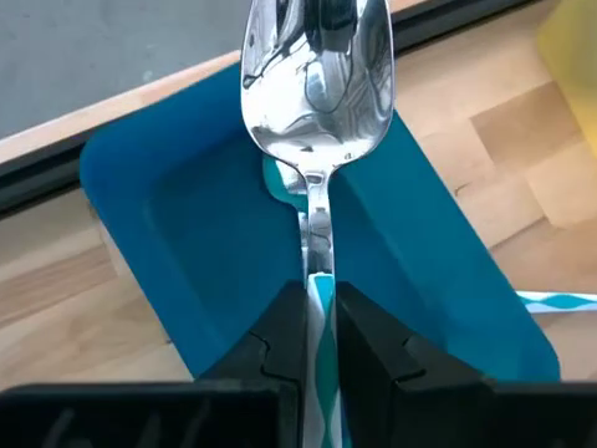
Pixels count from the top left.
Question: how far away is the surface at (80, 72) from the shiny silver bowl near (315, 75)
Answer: ~46.2 inches

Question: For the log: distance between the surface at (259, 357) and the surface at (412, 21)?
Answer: They're about 9.3 inches apart.

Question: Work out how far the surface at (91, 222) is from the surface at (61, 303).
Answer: roughly 1.7 inches

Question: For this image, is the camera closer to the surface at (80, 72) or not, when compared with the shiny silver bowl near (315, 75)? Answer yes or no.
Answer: no

